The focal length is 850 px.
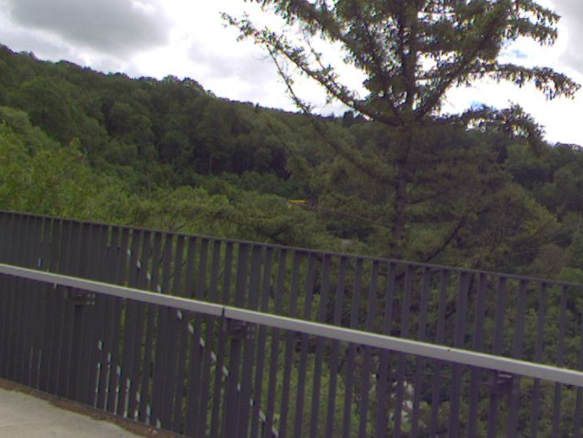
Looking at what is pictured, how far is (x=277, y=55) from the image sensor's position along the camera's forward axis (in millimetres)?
14906

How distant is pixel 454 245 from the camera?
1324cm

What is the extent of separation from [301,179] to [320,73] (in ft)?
7.34

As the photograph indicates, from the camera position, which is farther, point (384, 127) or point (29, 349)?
point (384, 127)

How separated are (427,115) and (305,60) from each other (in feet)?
7.43

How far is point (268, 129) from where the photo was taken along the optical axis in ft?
53.1

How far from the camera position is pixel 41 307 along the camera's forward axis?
7.00m

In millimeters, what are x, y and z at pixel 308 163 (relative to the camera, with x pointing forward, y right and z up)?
(15897, 367, 976)

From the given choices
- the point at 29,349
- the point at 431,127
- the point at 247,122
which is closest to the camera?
the point at 29,349

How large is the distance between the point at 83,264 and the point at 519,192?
11.0 m

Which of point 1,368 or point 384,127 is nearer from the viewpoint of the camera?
point 1,368

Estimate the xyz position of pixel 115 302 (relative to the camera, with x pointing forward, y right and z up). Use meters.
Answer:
(6.49, -1.23, -0.59)

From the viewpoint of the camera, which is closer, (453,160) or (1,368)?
(1,368)

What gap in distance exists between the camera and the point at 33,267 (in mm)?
7121

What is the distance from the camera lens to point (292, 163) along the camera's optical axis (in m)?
16.1

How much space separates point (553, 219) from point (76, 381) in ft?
32.8

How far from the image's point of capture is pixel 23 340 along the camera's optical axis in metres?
7.05

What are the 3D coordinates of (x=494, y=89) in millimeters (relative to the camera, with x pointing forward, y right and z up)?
(12967, 3127, 1924)

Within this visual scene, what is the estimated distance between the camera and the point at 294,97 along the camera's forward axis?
46.9ft

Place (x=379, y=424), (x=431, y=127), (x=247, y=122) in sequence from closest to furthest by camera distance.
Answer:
(x=379, y=424) → (x=431, y=127) → (x=247, y=122)

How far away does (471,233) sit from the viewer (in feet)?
42.5

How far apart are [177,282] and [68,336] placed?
1.23m

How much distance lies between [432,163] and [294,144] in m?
2.62
